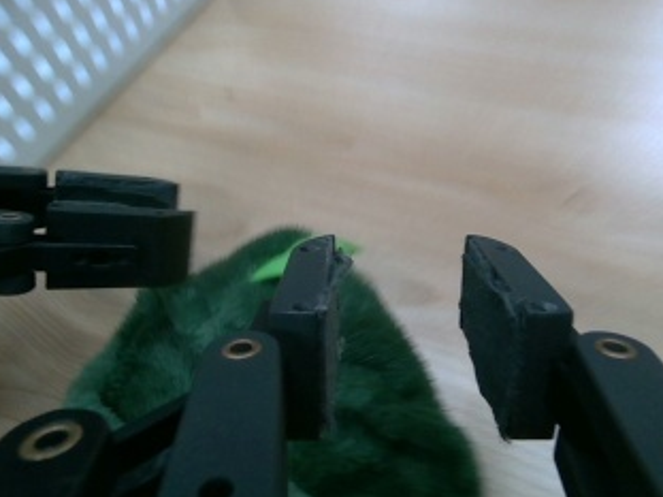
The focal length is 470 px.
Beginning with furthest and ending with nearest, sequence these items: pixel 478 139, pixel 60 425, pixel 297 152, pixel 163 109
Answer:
pixel 163 109 > pixel 297 152 > pixel 478 139 > pixel 60 425

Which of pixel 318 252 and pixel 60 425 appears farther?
pixel 318 252

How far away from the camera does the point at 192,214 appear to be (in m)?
0.151

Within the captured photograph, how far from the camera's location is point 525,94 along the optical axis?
0.707 feet

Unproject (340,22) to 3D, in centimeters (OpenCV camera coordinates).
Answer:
(0.6, -14.0, 28.6)

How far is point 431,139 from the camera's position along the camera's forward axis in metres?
0.215

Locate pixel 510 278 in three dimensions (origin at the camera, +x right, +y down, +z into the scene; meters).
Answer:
(0.032, 0.005, 0.080)

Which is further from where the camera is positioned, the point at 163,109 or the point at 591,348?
the point at 163,109

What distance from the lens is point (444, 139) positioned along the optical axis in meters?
0.213

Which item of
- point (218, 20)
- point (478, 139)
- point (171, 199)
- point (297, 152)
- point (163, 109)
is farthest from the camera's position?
point (218, 20)

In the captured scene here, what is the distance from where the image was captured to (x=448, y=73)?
0.237 meters

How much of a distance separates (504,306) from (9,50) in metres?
0.273

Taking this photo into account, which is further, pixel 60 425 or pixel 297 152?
pixel 297 152

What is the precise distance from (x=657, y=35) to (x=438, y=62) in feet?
0.352

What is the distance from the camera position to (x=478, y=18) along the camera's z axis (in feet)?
0.841

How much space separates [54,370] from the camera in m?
0.197

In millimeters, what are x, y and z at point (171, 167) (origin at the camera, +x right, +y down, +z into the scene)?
(-83, -42, 248)

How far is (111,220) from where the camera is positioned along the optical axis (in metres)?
0.112

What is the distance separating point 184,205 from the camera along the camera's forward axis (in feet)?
0.755

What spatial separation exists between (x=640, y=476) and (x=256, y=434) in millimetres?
42

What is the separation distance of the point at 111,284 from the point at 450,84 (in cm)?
18.3

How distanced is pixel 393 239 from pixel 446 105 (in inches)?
3.20

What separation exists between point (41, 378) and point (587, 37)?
298 mm
